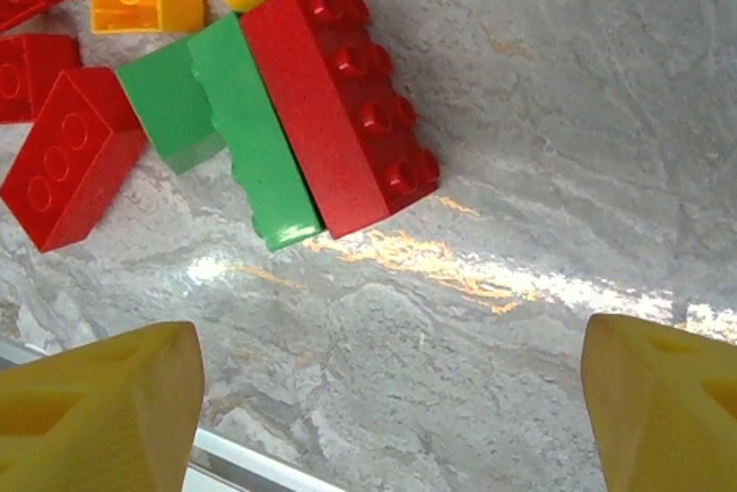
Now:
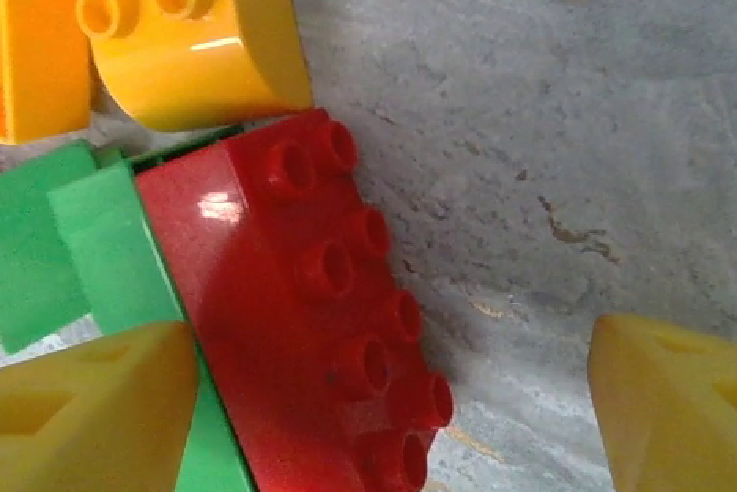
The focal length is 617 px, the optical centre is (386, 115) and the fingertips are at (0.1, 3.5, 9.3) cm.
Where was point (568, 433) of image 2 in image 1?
[516, 184]
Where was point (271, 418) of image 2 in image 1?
[323, 157]
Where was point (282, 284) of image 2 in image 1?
[326, 71]
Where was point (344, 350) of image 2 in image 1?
[362, 107]
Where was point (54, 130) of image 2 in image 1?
[184, 28]
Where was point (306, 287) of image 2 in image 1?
[339, 73]
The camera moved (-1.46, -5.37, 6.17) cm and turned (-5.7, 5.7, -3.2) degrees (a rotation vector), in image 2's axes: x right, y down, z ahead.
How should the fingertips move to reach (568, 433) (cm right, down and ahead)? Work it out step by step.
Same point in image 1: (516, 184)
Lens distortion: small
With the camera's turn undone = (516, 184) rotated by (5.7, -5.7, 3.2) degrees = (450, 127)
Shift in y = 127 - 433 = -306 px
Pixels from centre = 127 - 115 = 12 px
Depth = (focal length × move down - pixels from centre × move ahead) / shift = (617 × (-5.37) - 12 × 6.17) / (-306) = (-3313.29 - 74.04) / (-306) = -3387.33 / (-306) = 11.1 cm
Right of the camera = (x - centre x) × depth / focal length = (568 - 386) × 11.1 / 617 = 3.3 cm
Down from the camera = (y - centre y) × depth / focal length = (433 - 115) × 11.1 / 617 = 5.7 cm
From the fingertips = (right, down, depth) - fingertips = (3.3, 5.7, 11.1) - (0.1, 3.5, 9.3) = (3.2, 2.2, 1.8) cm
Between the fingers? no
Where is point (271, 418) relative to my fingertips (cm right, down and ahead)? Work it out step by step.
Same point in image 1: (323, 157)
Lens distortion: small
With the camera's turn undone = (323, 157) rotated by (5.7, -5.7, 3.2) degrees = (260, 90)
Shift in y = 90 - 418 = -328 px
Pixels from centre = 90 - 115 = -25 px
Depth = (focal length × move down - pixels from centre × move ahead) / shift = (617 × (-5.37) - (-25) × 6.17) / (-328) = (-3313.29 - (-154.25)) / (-328) = -3159.04 / (-328) = 9.6 cm
Right of the camera = (x - centre x) × depth / focal length = (271 - 386) × 9.6 / 617 = -1.8 cm
Down from the camera = (y - centre y) × depth / focal length = (418 - 115) × 9.6 / 617 = 4.7 cm
From the fingertips = (right, down, depth) - fingertips = (-1.8, 4.7, 9.6) - (0.1, 3.5, 9.3) = (-1.9, 1.2, 0.3) cm
Between the fingers? maybe
